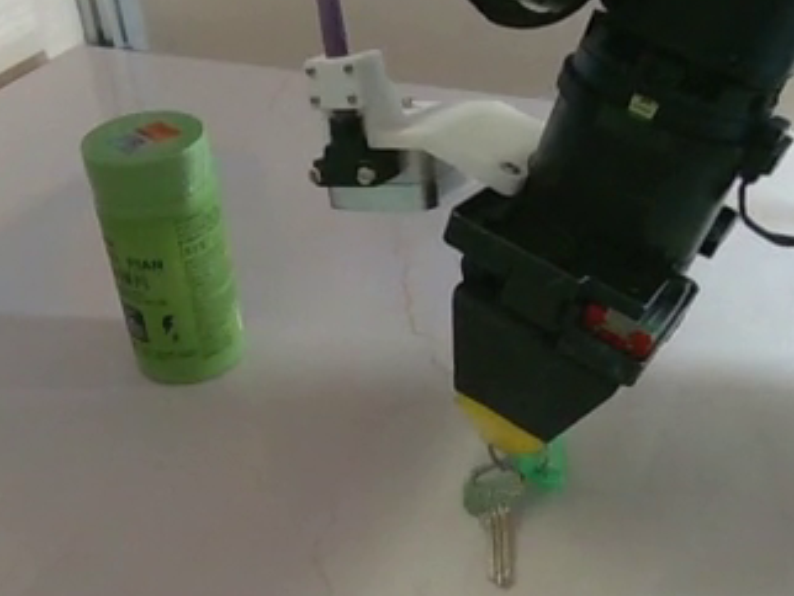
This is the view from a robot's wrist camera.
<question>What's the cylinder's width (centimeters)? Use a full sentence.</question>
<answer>The cylinder has a width of 4.9 cm.</answer>
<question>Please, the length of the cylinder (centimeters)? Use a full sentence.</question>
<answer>The longest measurement of the cylinder is around 11.4 cm.</answer>
